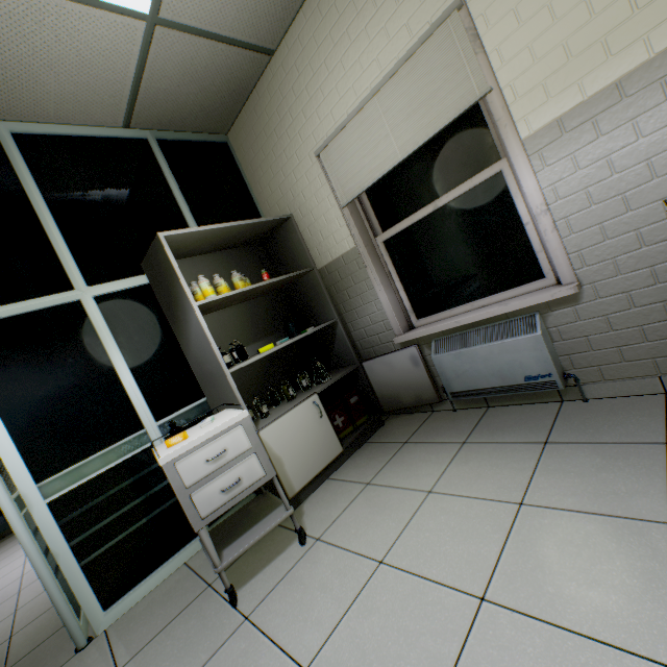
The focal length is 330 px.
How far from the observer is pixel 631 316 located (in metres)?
1.83

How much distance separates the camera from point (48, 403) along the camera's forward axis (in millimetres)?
2119

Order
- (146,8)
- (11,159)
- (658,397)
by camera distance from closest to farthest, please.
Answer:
(658,397)
(146,8)
(11,159)

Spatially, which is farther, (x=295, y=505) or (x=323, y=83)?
(x=323, y=83)

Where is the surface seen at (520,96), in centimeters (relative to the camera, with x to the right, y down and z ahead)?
(102, -129, 182)

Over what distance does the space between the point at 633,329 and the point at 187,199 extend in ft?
11.3

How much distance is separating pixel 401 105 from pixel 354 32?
643mm

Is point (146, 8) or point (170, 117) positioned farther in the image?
point (170, 117)

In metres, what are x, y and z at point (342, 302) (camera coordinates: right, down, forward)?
(0.09, -0.30, 3.24)

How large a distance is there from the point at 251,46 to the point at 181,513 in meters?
3.58

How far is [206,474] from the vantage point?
175 centimetres

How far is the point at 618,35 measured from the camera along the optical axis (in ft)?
4.98

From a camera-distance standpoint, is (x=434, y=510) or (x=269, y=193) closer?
(x=434, y=510)

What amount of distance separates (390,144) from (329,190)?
2.29 ft

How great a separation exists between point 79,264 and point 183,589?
2293 millimetres

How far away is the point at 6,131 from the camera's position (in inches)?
90.4

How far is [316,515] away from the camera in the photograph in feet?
7.20

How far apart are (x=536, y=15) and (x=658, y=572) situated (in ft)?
7.96

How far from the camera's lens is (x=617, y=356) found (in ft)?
6.36

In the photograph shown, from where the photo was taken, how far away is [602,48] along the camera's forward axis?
5.12ft

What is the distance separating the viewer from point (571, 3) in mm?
1576

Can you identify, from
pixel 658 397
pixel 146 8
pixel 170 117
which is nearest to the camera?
pixel 658 397

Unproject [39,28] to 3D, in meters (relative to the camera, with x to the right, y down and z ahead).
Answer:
(-1.65, -1.71, 1.87)
